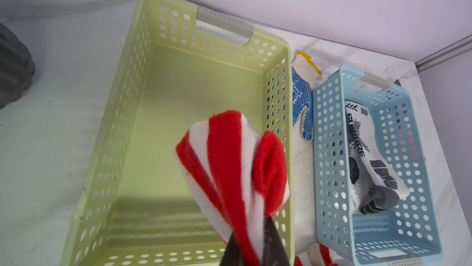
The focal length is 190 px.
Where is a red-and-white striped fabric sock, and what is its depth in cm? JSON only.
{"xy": [232, 162], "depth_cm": 8.0}
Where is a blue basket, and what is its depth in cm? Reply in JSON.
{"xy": [366, 238], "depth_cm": 35.3}
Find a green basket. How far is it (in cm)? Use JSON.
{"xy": [187, 75], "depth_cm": 30.2}
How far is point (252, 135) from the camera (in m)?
0.091
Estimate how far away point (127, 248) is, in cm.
21.9
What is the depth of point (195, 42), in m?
0.293
